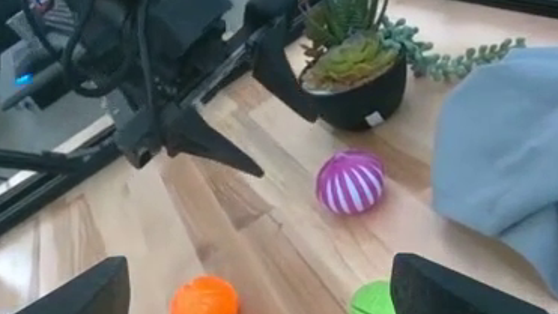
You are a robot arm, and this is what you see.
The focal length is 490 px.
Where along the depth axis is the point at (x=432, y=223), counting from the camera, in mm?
371 millimetres.

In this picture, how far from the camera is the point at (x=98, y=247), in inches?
20.7 inches.

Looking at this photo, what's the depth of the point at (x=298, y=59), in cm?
67.9 centimetres.

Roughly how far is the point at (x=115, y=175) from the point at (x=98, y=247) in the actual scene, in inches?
5.5 inches.

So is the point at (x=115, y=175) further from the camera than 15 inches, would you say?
Yes.

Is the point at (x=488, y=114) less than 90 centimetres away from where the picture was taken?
Yes.

